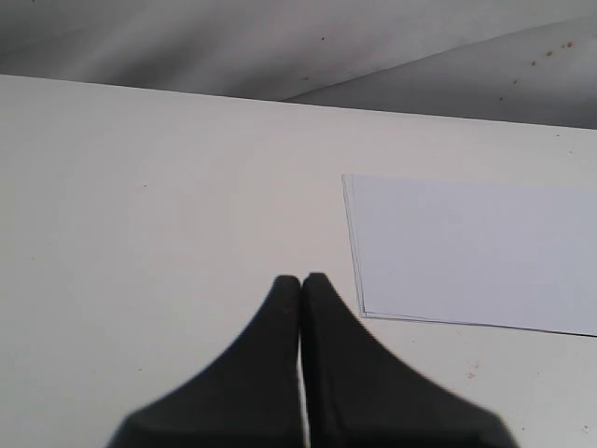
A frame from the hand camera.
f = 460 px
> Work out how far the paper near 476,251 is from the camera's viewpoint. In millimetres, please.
424 millimetres
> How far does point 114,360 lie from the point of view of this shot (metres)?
0.30 metres
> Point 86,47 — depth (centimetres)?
70 centimetres
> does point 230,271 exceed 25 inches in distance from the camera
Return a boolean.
false
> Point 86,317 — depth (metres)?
0.32 metres
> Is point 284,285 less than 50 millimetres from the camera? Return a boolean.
false
